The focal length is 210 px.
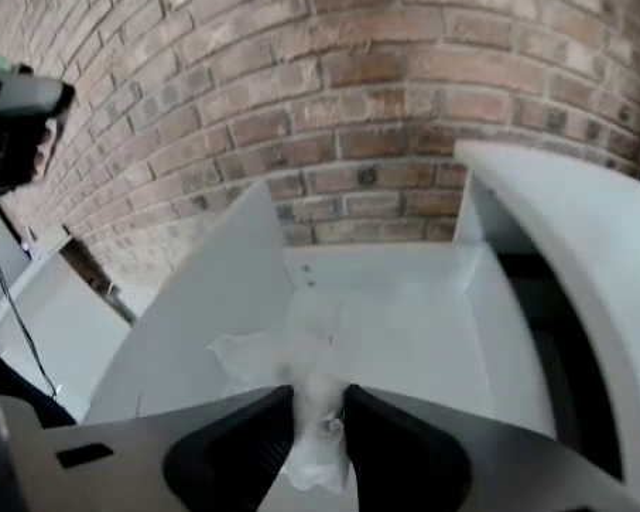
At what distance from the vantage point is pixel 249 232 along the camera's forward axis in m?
0.248

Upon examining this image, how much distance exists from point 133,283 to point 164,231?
0.539 metres

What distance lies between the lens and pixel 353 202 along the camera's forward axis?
0.418m

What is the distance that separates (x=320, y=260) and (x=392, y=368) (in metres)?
0.174

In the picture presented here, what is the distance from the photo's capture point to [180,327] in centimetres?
15.3

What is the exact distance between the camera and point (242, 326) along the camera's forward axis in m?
0.230

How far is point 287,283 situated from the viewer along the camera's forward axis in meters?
0.334

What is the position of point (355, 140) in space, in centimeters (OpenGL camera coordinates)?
(5.9, 19.6, -34.3)

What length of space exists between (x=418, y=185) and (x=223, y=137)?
1.235ft

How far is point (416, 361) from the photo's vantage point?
0.745 feet

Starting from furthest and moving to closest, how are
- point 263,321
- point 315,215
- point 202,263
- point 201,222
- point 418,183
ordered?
1. point 201,222
2. point 315,215
3. point 418,183
4. point 263,321
5. point 202,263

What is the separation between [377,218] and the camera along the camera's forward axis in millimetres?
430

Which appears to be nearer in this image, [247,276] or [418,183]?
[247,276]

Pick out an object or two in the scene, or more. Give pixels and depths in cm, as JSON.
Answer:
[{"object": "drawer", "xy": [205, 293], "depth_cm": 18.3}]

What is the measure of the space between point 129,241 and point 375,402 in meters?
0.908

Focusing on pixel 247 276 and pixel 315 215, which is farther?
pixel 315 215

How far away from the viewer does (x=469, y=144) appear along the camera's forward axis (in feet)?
0.668

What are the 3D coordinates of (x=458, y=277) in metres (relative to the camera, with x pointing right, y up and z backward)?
(0.202, -0.028, -0.279)
